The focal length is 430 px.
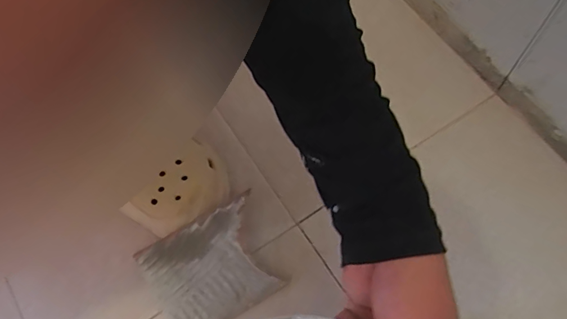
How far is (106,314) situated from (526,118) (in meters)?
0.513

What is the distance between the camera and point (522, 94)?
46.9 cm

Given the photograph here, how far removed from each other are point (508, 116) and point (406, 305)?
1.105 feet

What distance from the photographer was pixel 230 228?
0.434m

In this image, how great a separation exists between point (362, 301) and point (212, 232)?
18.9 centimetres

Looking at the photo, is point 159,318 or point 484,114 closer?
point 159,318

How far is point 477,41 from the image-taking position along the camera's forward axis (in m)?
0.493

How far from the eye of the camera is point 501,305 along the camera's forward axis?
416 mm

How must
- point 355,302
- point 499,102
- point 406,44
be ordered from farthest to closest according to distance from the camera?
1. point 406,44
2. point 499,102
3. point 355,302

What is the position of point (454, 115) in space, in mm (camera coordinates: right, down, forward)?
(212, -54, 525)

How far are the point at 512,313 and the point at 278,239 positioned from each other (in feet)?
0.830

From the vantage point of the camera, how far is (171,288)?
42.4 centimetres

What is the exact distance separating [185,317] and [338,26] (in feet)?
1.024

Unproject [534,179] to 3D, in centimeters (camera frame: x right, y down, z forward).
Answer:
(27.9, 2.2, 46.2)

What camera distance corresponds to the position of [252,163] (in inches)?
20.45

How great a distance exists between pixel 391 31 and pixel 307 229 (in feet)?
1.135

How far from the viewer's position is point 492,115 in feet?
1.629

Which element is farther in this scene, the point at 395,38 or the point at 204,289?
the point at 395,38

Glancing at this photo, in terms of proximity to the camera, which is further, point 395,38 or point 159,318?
point 395,38

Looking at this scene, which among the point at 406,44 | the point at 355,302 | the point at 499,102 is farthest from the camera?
the point at 406,44

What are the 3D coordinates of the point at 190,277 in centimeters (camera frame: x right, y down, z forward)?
(-9.3, 11.8, 42.8)

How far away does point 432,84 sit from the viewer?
2.003 feet

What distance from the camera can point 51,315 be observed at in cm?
45.5
